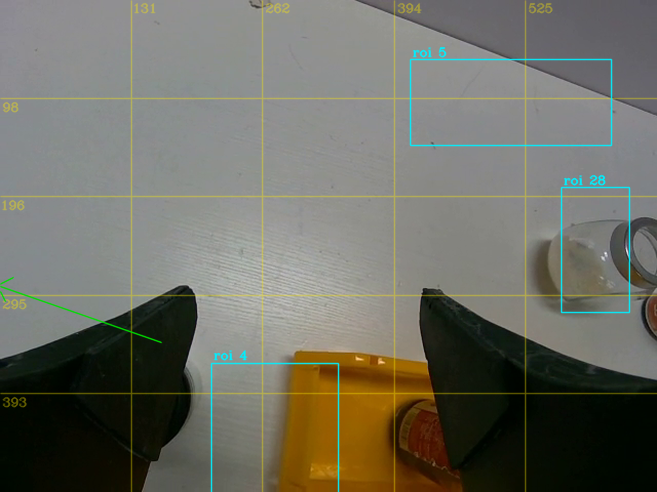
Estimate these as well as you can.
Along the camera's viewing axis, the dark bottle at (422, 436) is 0.32 m out.
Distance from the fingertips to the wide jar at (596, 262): 0.37 m.
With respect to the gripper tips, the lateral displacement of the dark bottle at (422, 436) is 0.09 m right.
